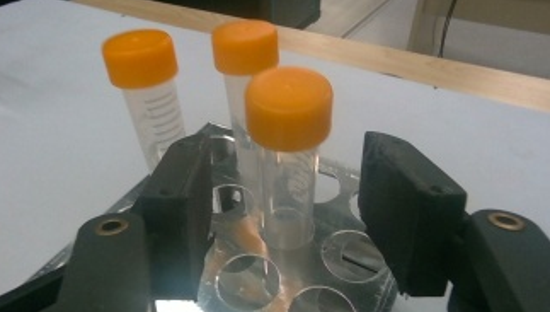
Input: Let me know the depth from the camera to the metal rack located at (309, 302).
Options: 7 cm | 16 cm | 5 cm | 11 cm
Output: 11 cm
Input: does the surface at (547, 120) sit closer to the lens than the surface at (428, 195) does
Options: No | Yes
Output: No
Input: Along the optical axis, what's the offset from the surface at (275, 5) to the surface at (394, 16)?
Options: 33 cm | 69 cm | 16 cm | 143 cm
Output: 69 cm
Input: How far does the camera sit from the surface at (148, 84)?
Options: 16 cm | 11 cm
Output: 11 cm
